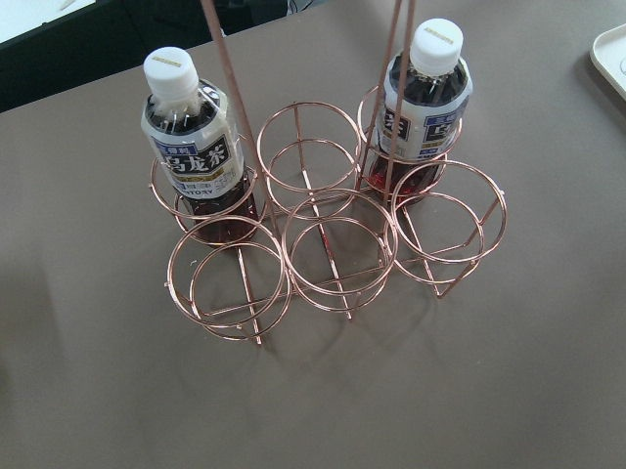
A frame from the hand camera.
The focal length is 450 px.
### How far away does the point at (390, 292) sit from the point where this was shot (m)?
0.442 m

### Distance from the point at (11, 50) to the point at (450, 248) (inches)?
21.1 in

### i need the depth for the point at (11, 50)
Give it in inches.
20.4 in

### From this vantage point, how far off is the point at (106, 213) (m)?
0.485 m

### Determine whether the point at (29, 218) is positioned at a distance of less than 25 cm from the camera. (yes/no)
No

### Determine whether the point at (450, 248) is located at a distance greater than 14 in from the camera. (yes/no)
Yes

